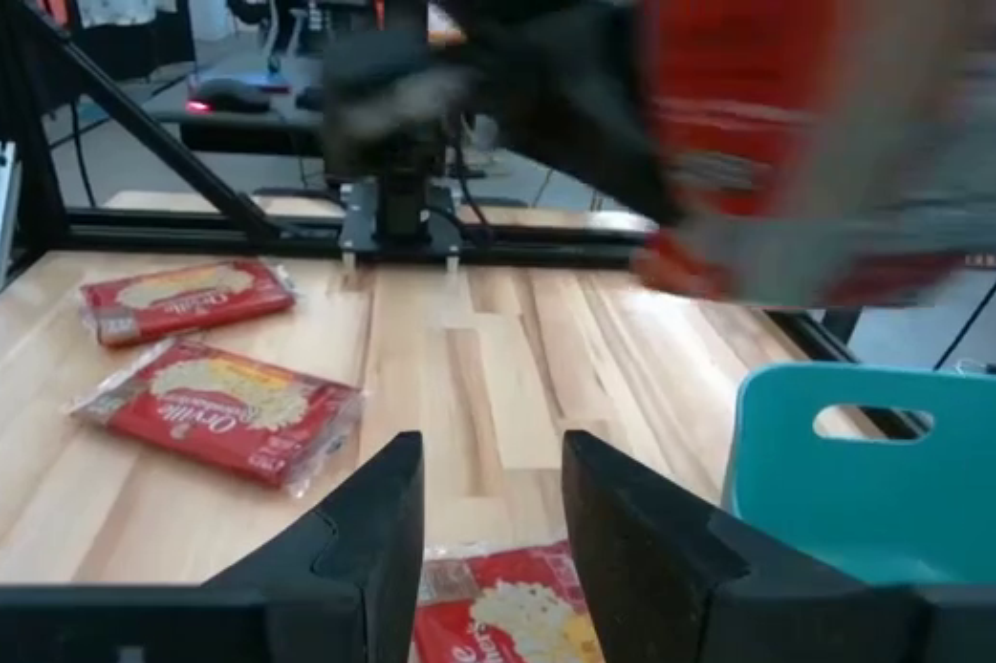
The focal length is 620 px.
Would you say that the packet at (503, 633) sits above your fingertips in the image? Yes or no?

No.

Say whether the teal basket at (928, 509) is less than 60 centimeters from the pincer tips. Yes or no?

Yes.

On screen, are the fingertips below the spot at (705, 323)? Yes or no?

Yes.

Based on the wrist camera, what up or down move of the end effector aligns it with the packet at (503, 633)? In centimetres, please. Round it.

Down by 17 centimeters.

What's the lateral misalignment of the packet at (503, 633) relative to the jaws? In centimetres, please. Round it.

Right by 2 centimeters.

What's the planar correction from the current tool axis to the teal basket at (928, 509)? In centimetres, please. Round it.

Right by 26 centimeters, down by 14 centimeters.

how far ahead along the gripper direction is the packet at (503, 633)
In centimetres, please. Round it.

13 centimeters.

